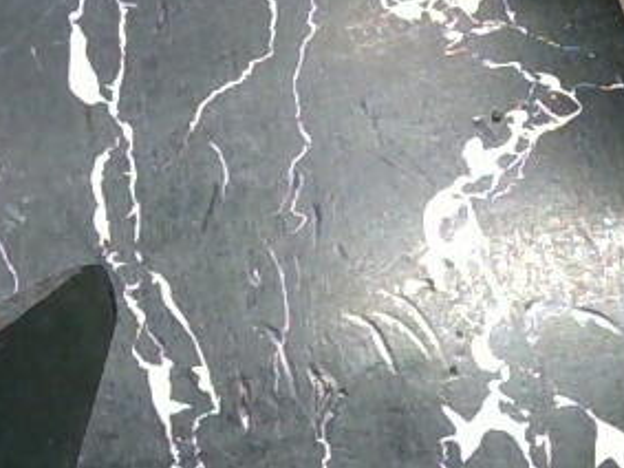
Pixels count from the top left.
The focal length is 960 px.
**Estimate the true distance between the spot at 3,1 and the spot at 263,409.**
15.5 centimetres

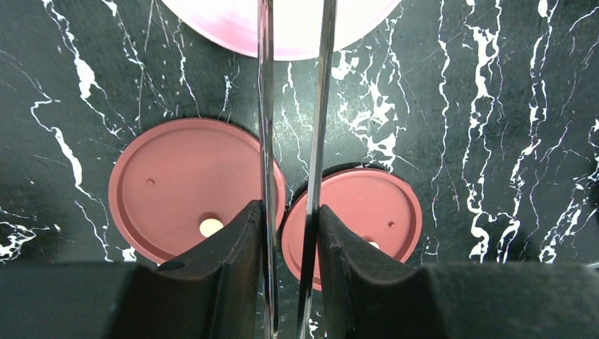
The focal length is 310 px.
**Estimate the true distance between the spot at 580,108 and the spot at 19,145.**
50.6 centimetres

